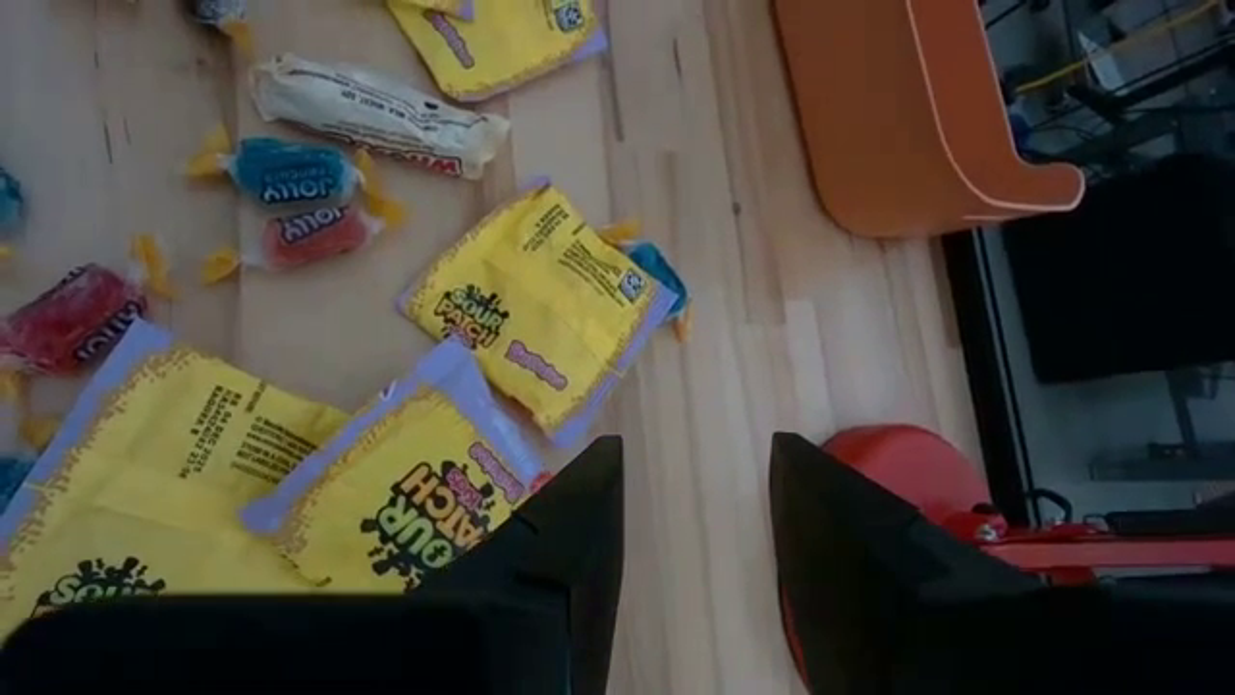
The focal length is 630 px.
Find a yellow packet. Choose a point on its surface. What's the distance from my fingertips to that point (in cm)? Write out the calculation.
Where the fingertips would meet: pixel (684, 457), depth ≈ 10.9 cm
Yellow packet: pixel (413, 483), depth ≈ 18.8 cm
Ahead = object depth − fingertip depth = 18.8 − 10.9 = 7.9 cm
Right of the fingertips ≈ -7.3 cm
Down from the fingertips ≈ 2.1 cm
Straight-line distance = √(ahead² + right² + down²) = √(7.9² + (-7.3)² + 2.1²) = 11.0 cm
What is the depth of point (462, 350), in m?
0.203
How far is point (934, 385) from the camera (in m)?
0.369
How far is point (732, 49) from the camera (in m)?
0.327
